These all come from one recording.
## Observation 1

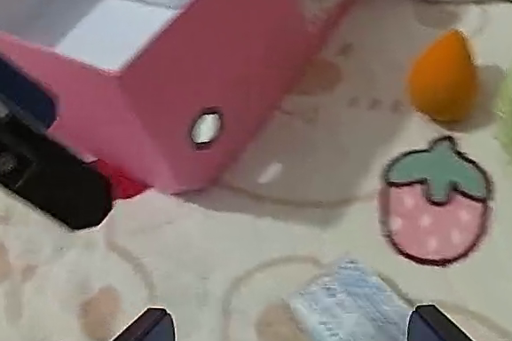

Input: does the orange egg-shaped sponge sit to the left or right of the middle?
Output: Right
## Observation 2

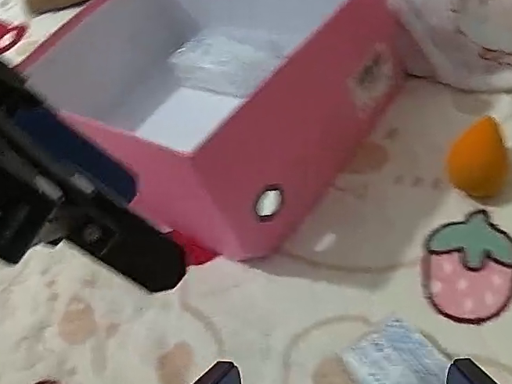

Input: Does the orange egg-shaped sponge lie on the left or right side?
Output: Right
